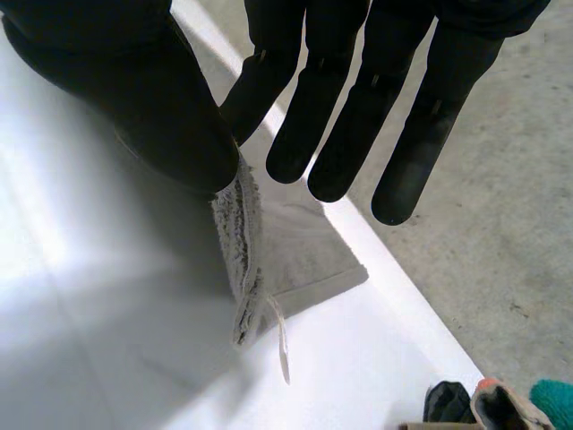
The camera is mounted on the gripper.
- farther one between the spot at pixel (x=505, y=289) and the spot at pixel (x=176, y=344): The spot at pixel (x=505, y=289).
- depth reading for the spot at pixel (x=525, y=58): 517 mm.
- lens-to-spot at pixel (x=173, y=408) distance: 179 mm.
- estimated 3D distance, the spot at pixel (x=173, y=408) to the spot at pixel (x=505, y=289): 545 mm.
